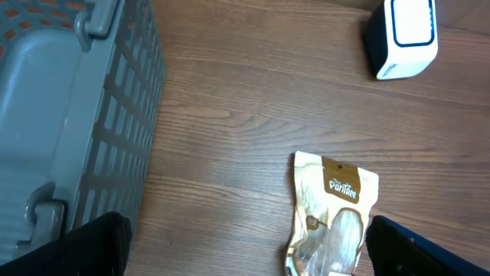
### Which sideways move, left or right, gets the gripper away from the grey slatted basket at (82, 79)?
right

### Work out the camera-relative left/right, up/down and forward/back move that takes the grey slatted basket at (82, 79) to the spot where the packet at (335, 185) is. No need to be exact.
24 cm right, 11 cm down, 22 cm forward

